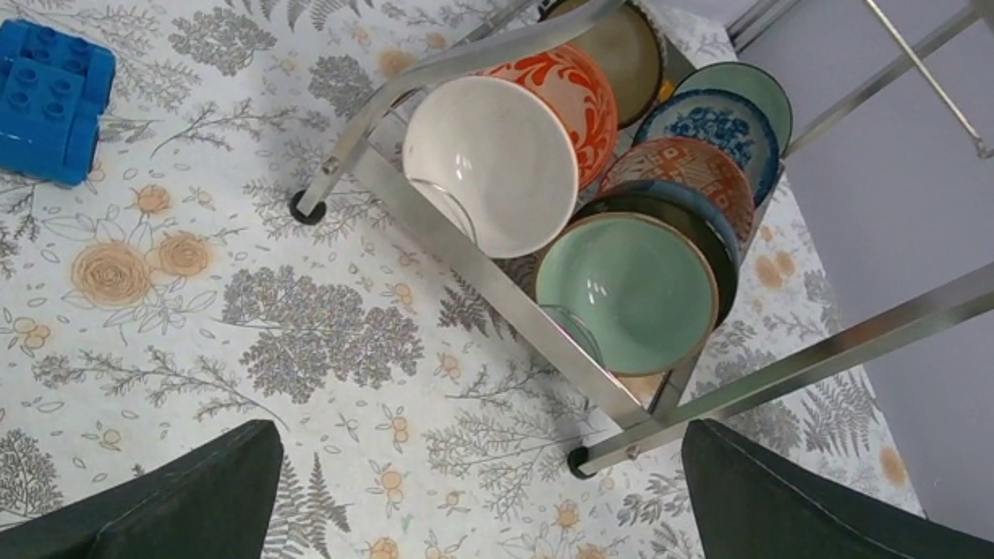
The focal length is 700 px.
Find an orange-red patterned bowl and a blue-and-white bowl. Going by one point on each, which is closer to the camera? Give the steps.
Orange-red patterned bowl: at (675, 159), depth ~ 47.9 cm
Blue-and-white bowl: at (708, 115), depth ~ 55.1 cm
Comparison: 47.9 < 55.1
Closer: orange-red patterned bowl
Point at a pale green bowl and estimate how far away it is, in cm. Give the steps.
Location: (627, 277)
Edges: (569, 226), (693, 350)
Apparent span = sqrt((693 - 569)**2 + (350 - 226)**2) = 175 px
True span ~ 11.6 cm
Depth = focal length * true span / apparent span = 700 * 11.6 / 175 = 46.4 cm
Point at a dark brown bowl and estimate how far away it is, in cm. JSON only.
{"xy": [646, 204], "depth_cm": 43.6}
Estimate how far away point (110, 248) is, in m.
0.392
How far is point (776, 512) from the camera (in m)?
0.103
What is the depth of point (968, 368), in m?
0.742
